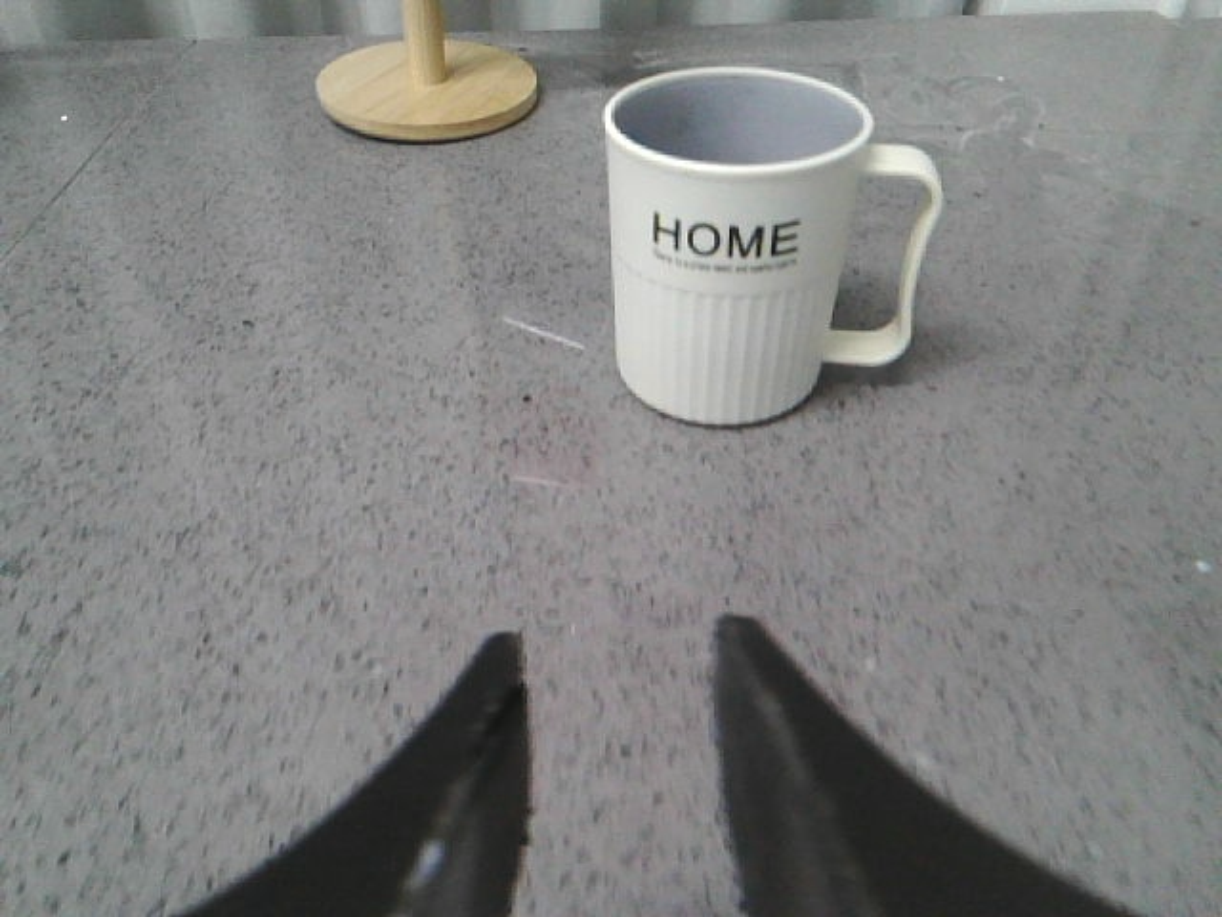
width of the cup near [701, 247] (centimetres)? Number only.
10.2
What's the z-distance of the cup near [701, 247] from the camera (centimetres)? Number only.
28.3
